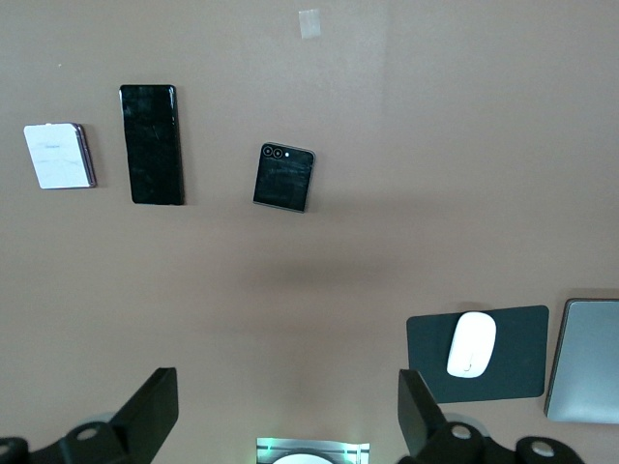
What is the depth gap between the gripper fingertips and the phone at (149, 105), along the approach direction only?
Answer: 13.5 in
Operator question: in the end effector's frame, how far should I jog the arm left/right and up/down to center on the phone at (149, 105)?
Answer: left 8.0 in / up 8.0 in
